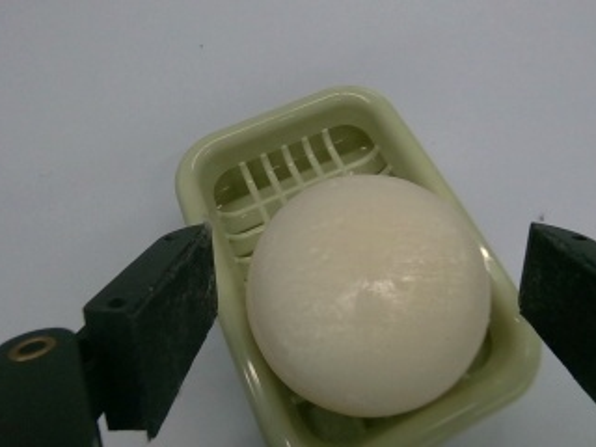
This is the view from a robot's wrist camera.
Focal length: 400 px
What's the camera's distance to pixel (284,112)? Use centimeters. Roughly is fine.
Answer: Roughly 15 centimeters
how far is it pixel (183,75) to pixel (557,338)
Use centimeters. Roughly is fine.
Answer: Roughly 20 centimeters
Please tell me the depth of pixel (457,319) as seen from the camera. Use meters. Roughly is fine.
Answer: Roughly 0.10 meters
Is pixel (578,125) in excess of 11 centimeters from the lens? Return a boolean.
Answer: True
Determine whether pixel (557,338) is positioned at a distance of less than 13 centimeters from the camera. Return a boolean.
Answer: True
